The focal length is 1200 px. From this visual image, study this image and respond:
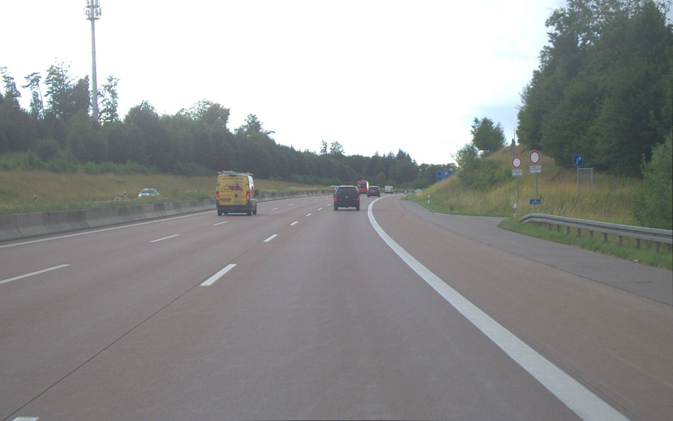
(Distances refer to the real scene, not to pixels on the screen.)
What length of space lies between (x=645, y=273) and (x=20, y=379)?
16097mm

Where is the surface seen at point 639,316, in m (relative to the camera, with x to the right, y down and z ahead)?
(3.84, 1.38, 15.11)

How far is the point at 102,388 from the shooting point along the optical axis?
9444mm

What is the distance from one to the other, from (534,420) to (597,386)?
1.56 meters

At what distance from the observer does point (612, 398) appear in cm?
912

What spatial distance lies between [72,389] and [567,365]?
14.4ft

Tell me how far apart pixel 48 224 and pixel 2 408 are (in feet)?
113

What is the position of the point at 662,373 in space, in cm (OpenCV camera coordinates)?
(283, 143, 1035)

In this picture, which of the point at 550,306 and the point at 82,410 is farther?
the point at 550,306

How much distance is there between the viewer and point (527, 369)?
10602mm

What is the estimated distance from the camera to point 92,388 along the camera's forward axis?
9433 mm

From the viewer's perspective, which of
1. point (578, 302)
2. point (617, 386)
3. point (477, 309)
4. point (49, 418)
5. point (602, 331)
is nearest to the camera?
point (49, 418)

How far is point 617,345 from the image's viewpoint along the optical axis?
12260mm

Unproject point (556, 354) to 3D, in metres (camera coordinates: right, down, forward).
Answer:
(2.14, 1.42, 11.58)

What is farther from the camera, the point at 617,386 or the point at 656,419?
the point at 617,386

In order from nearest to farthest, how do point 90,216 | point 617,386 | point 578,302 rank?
1. point 617,386
2. point 578,302
3. point 90,216

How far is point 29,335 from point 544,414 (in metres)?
6.46

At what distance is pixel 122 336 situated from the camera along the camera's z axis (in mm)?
12823

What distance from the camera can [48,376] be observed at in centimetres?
990

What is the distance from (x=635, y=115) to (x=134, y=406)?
245 feet

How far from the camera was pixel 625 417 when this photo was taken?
8.30 m

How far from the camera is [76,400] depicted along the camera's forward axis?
884cm

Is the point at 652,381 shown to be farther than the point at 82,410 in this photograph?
Yes
